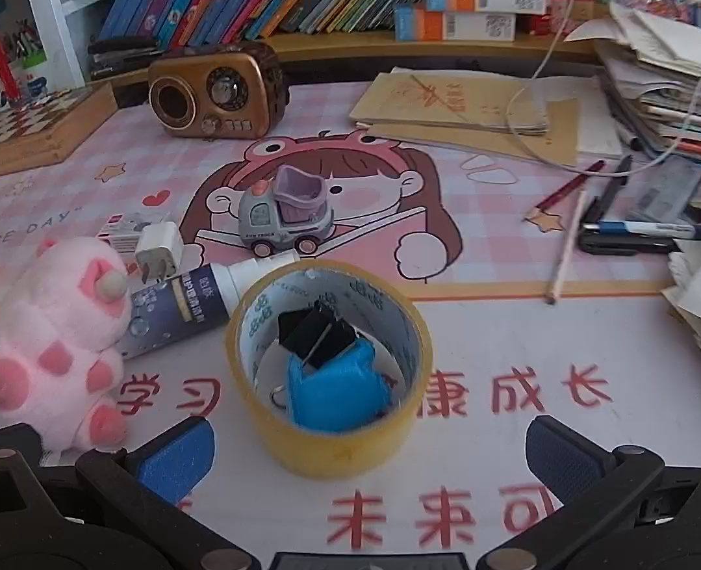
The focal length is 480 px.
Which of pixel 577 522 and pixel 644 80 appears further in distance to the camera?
pixel 644 80

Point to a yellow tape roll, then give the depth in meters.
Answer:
[329,368], 0.202 meters

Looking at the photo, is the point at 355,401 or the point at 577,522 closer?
the point at 577,522

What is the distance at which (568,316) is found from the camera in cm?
25.3

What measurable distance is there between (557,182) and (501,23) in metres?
0.280

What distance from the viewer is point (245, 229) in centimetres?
30.2

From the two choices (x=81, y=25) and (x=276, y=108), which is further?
(x=81, y=25)

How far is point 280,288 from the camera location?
217mm

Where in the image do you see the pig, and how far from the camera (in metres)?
(55, 355), 0.180 metres

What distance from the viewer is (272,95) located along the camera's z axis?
1.374 ft

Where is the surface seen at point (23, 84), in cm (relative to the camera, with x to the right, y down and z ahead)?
(-53.2, -33.0, 60.7)

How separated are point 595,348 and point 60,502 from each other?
0.246m

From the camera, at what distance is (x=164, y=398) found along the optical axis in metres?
0.238

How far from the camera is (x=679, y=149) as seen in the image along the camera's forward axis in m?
0.346

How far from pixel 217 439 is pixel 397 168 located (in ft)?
0.833

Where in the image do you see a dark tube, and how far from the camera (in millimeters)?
(185, 309), 252 millimeters

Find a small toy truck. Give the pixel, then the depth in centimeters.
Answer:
[286, 215], 29.7 centimeters

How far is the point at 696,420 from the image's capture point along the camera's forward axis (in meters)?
0.192

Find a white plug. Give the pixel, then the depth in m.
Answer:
(159,251), 0.296 m

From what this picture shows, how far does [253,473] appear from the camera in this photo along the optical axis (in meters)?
0.205

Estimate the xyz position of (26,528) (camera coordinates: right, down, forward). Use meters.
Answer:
(-0.049, 0.035, 0.054)

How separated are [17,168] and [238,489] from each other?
0.518 m

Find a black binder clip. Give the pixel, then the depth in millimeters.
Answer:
(318, 338), 217 millimeters
